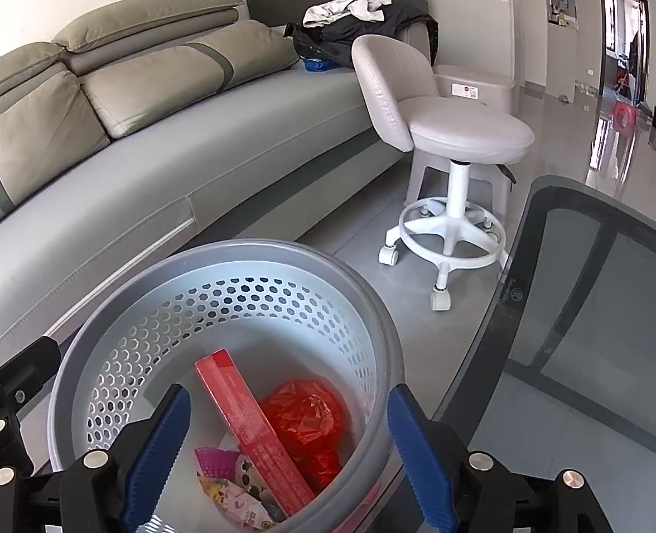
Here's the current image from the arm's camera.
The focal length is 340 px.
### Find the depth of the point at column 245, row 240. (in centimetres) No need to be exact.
The depth is 30 centimetres.

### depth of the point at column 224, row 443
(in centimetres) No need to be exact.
About 38 centimetres from the camera.

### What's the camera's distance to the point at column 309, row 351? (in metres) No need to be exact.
Estimated at 0.35 metres.

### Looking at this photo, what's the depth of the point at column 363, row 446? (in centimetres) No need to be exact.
The camera is 16 centimetres from the point at column 363, row 446.

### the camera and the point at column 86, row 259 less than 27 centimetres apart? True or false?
False

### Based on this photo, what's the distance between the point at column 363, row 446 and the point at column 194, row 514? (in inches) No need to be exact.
Straight line: 11 inches.

